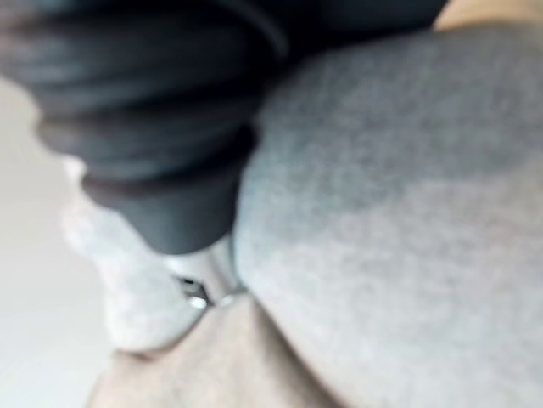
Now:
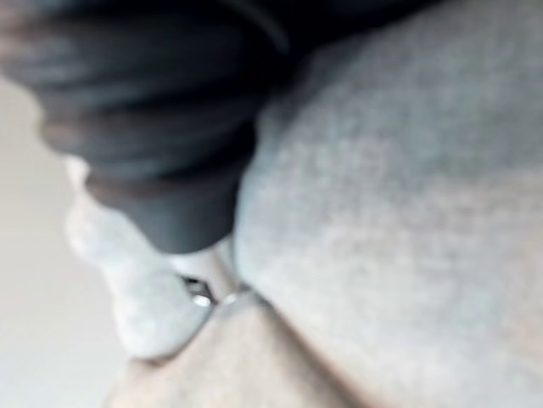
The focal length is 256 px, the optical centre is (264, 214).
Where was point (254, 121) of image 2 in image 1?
on the gripper
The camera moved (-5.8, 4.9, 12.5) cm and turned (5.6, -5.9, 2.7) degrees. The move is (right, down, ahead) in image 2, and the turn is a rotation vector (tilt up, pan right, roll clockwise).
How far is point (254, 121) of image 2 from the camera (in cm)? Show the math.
Same point in image 1: it moves with the camera, so can't triangulate
Depth ≈ 6.5 cm
